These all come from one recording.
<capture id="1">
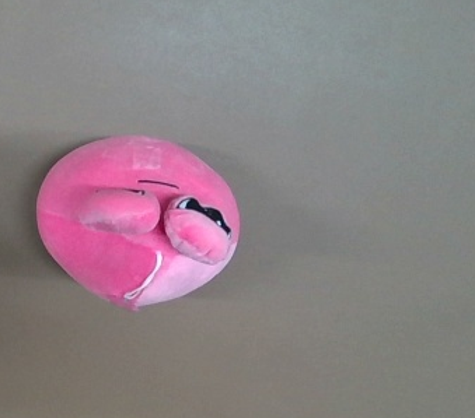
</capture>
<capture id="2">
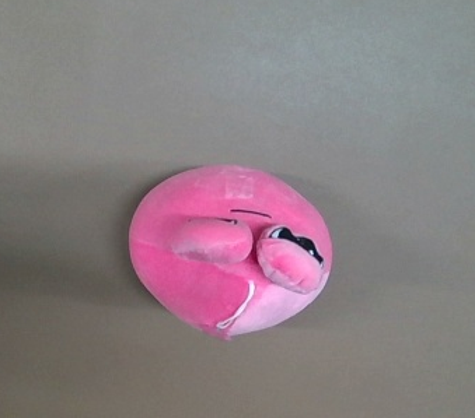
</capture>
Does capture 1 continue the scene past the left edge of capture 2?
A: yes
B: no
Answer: B
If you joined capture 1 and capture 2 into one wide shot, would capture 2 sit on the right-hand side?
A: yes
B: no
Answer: B
